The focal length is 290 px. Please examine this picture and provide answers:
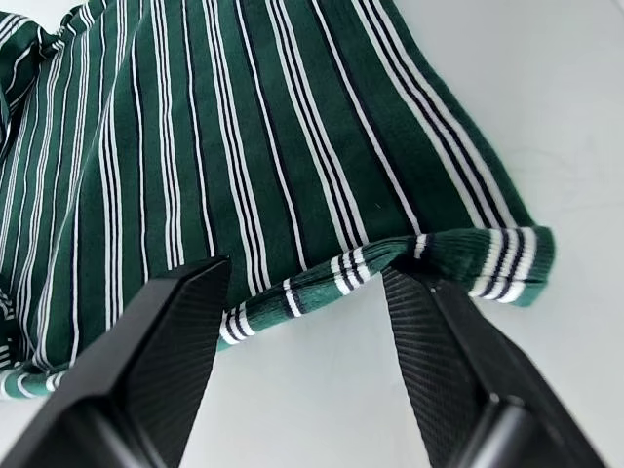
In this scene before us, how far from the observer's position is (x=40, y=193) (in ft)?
0.773

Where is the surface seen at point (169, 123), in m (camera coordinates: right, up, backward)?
(-0.087, 0.076, -0.176)

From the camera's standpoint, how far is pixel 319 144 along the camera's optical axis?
4.89 inches

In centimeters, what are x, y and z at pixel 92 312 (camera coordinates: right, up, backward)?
(-11.8, -3.3, -15.7)

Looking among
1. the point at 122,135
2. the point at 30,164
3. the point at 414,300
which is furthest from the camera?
the point at 30,164

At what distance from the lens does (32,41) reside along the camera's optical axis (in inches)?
11.85

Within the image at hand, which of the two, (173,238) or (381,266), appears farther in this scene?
(173,238)

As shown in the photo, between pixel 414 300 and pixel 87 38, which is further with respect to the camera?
pixel 87 38

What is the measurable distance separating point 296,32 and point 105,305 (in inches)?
6.83

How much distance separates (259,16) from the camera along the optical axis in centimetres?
17.3

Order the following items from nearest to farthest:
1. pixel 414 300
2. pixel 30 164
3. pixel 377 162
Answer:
pixel 414 300
pixel 377 162
pixel 30 164

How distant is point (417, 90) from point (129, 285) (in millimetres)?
164

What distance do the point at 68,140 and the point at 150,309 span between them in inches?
10.42

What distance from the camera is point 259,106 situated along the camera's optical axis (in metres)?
0.144

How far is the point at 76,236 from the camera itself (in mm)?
183

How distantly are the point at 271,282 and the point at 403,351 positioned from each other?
6.2cm

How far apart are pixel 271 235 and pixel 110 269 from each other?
0.331 ft

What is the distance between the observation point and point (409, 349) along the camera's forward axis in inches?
2.88

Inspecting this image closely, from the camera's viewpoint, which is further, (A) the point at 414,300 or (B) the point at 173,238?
(B) the point at 173,238

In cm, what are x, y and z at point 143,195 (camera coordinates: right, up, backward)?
(-9.6, 3.1, -16.5)

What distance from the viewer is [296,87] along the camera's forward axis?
0.453ft

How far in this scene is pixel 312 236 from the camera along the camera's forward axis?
0.116 meters

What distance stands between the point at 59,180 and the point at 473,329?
28.9 cm
